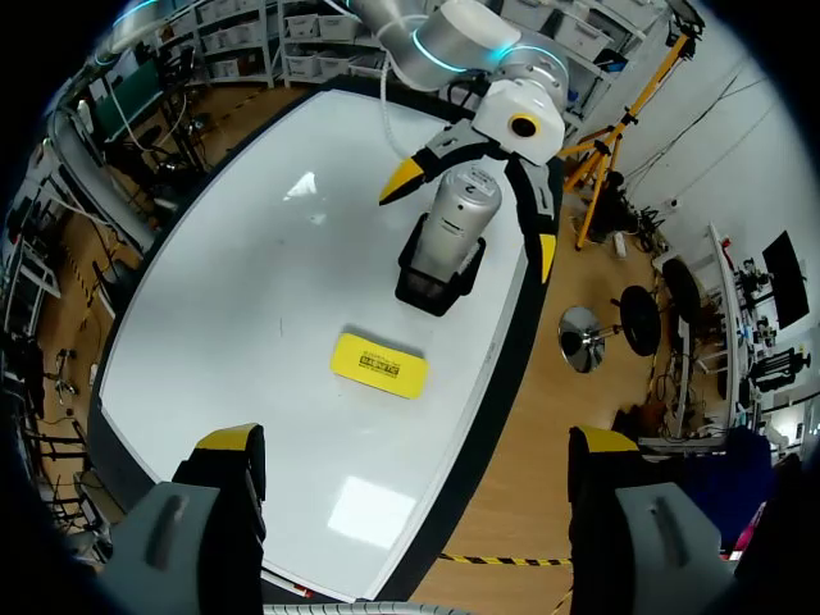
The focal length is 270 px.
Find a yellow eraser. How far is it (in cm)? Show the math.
Location: (397, 372)
Endpoints: (336, 351), (423, 381)
Size in pixels = sqrt((423 - 336)^2 + (381 - 351)^2) = 92 px
Real size: about 10.6 cm
Depth = focal length * real size / size in pixels = 270 * 10.6 / 92 = 31.1 cm
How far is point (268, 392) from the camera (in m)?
0.293
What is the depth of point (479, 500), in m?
0.991
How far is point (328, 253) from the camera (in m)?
0.360
